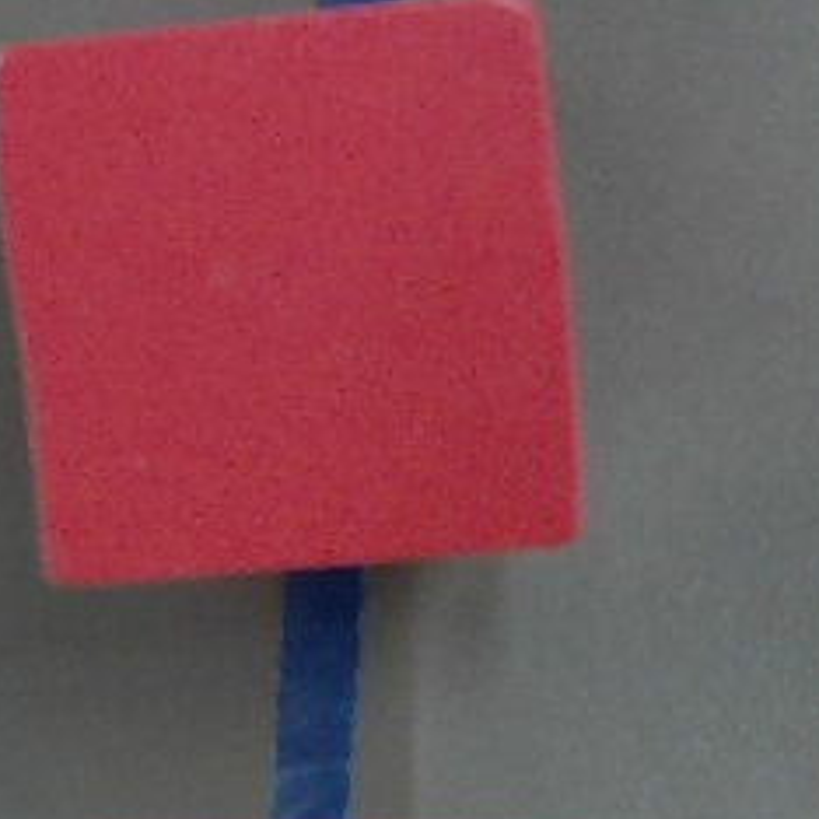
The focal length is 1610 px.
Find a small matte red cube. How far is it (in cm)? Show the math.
Position in the image: (285, 246)
Opposite edges: (19, 319), (566, 264)
Apparent size = sqrt((566 - 19)^2 + (319 - 264)^2) = 550 px
True size ≈ 5.0 cm
Distance from the camera = focal length * true size / apparent size = 1610 * 5.0 / 550 = 14.6 cm
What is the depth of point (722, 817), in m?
0.20
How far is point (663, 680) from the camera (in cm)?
19.9
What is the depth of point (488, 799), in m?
0.20
